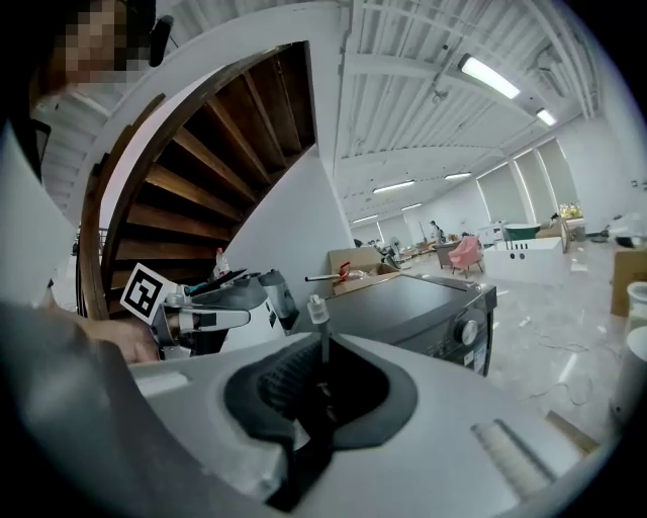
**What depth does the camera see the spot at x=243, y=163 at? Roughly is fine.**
Roughly 117 centimetres.

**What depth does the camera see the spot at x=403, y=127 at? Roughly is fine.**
Roughly 176 centimetres.

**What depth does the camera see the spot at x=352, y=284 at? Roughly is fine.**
Roughly 103 centimetres.

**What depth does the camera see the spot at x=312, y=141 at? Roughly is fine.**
Roughly 166 centimetres.

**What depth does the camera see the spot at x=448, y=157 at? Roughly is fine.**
Roughly 276 centimetres.

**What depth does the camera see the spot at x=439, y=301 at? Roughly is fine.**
Roughly 38 centimetres.

